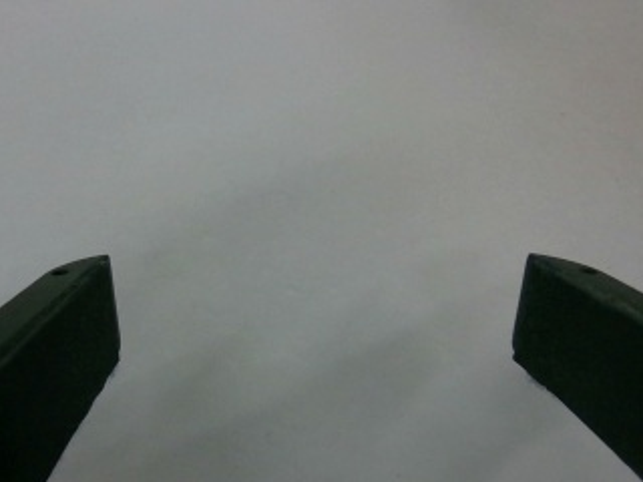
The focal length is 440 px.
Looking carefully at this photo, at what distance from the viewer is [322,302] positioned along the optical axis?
13.1cm

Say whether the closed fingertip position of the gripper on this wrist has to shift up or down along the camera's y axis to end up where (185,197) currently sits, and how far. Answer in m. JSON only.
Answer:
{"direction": "up", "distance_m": 0.022}

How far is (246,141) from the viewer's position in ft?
0.525

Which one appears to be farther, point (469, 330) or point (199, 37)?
point (199, 37)

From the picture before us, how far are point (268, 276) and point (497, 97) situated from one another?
0.393ft

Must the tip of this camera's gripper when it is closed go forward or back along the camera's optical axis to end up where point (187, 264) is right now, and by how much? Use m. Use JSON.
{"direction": "forward", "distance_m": 0.020}

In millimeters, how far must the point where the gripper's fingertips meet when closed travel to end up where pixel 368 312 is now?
26

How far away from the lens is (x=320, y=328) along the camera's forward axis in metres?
0.127

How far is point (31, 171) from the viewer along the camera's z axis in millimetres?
146

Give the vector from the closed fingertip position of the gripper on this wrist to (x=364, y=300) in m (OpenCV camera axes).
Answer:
(0.014, 0.010, 0.019)

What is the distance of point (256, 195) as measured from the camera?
14.8 centimetres

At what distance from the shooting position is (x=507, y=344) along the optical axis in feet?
0.426

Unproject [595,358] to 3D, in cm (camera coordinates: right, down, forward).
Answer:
(4.6, 2.0, 7.7)

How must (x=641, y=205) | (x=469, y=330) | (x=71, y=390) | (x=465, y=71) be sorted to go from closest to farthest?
(x=71, y=390) → (x=469, y=330) → (x=641, y=205) → (x=465, y=71)

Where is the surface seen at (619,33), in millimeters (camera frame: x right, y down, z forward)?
(133, -93, 208)

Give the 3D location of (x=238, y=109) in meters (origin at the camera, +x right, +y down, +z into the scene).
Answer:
(-0.033, -0.051, 0.168)

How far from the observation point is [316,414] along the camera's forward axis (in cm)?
11.5

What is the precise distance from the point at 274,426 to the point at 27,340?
2.78 inches

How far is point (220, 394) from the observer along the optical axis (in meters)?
0.115

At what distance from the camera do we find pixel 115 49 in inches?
7.16

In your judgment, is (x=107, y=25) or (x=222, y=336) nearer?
(x=222, y=336)

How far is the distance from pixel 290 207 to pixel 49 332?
3.62 inches

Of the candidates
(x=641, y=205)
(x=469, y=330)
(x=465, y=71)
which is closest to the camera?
(x=469, y=330)

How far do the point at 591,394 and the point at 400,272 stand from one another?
0.066 m

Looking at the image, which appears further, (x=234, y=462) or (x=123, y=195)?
(x=123, y=195)

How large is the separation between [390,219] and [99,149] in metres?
0.108

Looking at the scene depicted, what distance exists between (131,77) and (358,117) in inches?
3.73
